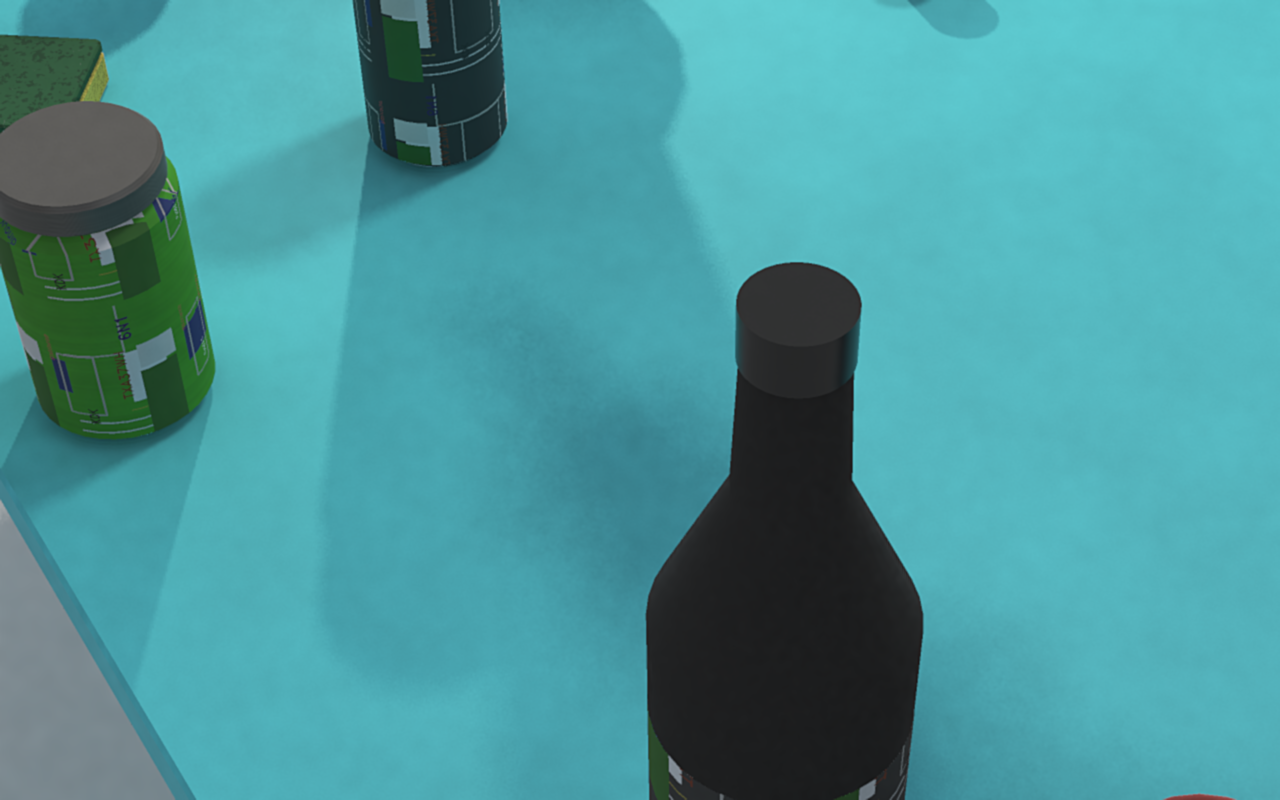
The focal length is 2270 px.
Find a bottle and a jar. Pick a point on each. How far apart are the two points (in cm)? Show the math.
Bottle: at (785, 582), depth ≈ 58.0 cm
Jar: at (102, 271), depth ≈ 86.6 cm
Gap in the image plane ≈ 26.0 cm
Depth gap = 86.6 - 58.0 = 28.6 cm
Distance = √(gap in the image plane² + depth gap²) = √(26.0² + 28.6²) = 38.7 cm
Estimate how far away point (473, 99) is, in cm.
103.3
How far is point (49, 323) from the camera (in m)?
0.885
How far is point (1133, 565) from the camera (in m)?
0.878
